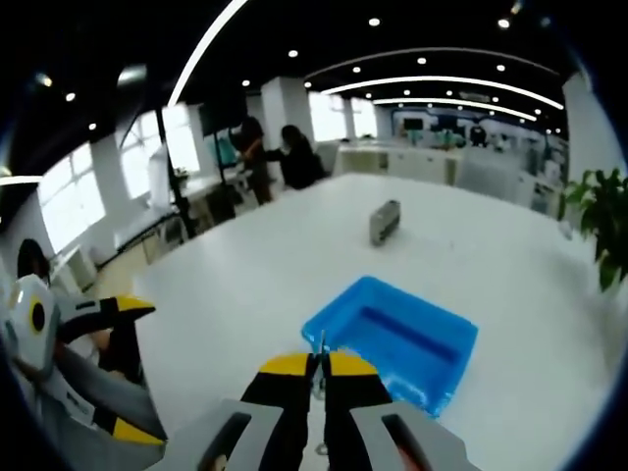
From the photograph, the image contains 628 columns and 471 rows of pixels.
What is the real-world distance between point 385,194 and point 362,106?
5675 mm

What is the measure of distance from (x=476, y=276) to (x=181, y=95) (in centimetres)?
458.1

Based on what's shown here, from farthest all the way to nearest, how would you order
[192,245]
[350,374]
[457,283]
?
[192,245] → [457,283] → [350,374]

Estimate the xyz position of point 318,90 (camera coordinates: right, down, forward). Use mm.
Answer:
(32, -3772, 3937)

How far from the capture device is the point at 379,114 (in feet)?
15.627

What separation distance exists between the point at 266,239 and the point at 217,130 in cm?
144.8

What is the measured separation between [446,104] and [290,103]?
3.637 m

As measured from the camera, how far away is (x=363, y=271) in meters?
0.374

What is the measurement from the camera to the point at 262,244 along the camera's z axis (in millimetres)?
518

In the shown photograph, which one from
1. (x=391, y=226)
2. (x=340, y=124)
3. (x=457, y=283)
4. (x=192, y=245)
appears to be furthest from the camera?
(x=340, y=124)

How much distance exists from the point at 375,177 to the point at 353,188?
23.4 cm

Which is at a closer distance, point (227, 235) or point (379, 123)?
point (227, 235)

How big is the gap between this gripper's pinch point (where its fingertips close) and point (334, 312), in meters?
0.121

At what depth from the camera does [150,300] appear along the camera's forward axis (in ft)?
1.191

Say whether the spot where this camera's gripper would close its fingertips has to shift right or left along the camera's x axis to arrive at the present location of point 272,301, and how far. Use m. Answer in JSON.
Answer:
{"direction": "left", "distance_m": 0.079}

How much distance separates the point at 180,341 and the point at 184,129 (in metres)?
4.238

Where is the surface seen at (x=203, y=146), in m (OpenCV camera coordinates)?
(-2.216, -1.993, 3.284)

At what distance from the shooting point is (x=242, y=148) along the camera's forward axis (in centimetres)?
198.7

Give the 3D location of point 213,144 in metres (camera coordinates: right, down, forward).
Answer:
(-0.881, -0.884, 1.456)

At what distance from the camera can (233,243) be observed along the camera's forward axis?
1.798 feet

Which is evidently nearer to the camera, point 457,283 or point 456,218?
point 457,283

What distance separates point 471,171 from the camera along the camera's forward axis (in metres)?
1.045

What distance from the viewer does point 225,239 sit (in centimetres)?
58.0

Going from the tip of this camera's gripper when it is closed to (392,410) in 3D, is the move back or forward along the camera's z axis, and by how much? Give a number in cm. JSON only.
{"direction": "back", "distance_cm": 7.5}

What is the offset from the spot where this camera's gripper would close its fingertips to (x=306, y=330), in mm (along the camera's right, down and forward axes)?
(-15, 27, 90)

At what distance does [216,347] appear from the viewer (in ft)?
0.851

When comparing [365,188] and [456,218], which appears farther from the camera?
[365,188]
